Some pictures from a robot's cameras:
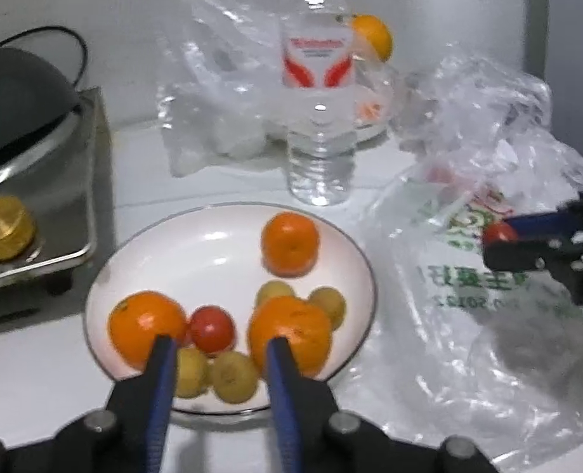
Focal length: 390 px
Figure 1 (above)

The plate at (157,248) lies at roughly 27.1 cm from the camera.
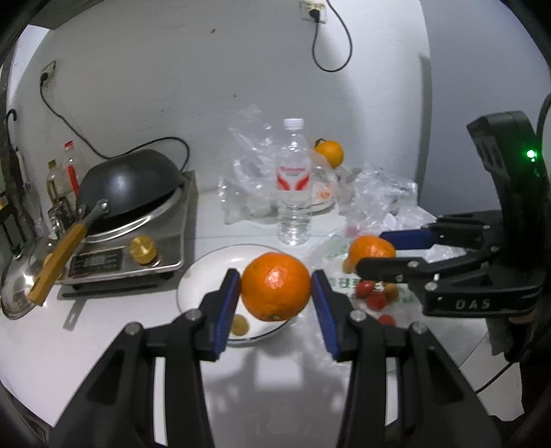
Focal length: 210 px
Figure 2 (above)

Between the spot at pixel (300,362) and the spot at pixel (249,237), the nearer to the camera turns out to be the spot at pixel (300,362).
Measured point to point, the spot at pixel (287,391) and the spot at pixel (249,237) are 30.3 cm apart.
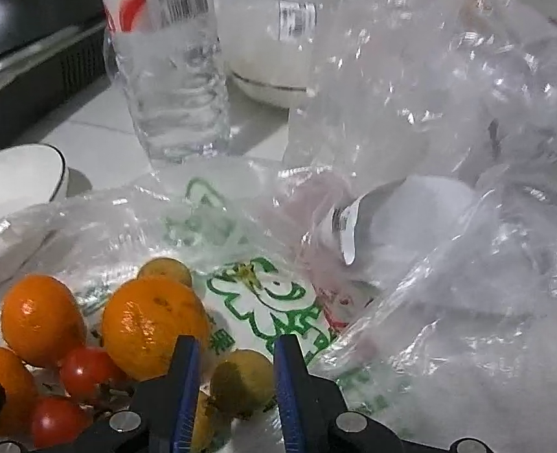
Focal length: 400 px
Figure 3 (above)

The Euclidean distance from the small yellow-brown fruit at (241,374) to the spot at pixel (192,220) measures 9.7 cm.
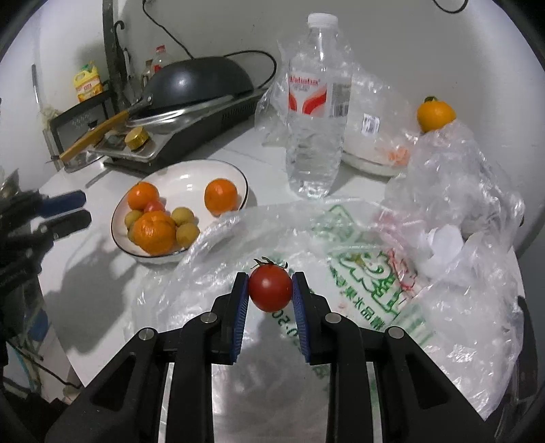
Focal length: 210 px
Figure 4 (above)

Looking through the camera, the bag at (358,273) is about 18.6 cm away.
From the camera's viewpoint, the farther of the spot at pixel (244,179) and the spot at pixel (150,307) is the spot at pixel (244,179).
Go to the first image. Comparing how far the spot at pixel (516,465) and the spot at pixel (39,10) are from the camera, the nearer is the spot at pixel (516,465).
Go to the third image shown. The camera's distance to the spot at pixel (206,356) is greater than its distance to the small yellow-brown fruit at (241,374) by 2.2 cm.
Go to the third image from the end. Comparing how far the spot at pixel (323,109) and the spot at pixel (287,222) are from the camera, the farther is the spot at pixel (323,109).
